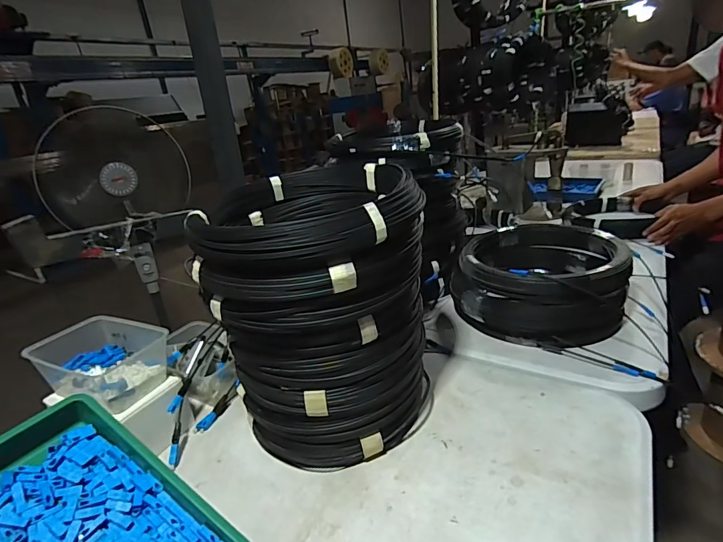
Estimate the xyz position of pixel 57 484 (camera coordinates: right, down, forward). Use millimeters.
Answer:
(-318, 223, 442)

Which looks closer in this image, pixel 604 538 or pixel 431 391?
pixel 604 538

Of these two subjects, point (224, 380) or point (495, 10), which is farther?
point (495, 10)

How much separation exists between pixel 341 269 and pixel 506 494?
0.32 meters

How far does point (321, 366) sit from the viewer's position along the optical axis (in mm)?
489

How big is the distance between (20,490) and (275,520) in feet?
0.86

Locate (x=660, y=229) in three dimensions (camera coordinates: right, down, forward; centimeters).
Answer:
(76.3, -10.6, 107.8)

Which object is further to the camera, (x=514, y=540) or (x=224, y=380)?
(x=224, y=380)

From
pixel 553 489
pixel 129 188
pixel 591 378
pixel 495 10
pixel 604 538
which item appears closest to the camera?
pixel 604 538

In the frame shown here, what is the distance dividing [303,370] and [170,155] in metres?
1.40

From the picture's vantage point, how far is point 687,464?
1304 millimetres

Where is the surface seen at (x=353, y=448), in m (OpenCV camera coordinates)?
(-0.010, 0.222, 0.527)

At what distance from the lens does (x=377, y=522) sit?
465 mm

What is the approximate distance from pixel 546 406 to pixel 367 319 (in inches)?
12.35

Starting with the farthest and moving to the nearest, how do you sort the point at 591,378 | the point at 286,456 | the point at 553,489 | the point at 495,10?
1. the point at 495,10
2. the point at 591,378
3. the point at 286,456
4. the point at 553,489

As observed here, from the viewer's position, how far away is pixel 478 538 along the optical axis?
17.16 inches

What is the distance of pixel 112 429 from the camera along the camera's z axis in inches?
18.86

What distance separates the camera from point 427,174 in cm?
80.5

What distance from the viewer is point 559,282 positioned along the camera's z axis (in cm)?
67.6

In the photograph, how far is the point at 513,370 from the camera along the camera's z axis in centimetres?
66.7

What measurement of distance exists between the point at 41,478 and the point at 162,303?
1286mm

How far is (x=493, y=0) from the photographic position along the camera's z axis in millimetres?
1928

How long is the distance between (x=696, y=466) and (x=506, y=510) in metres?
1.26
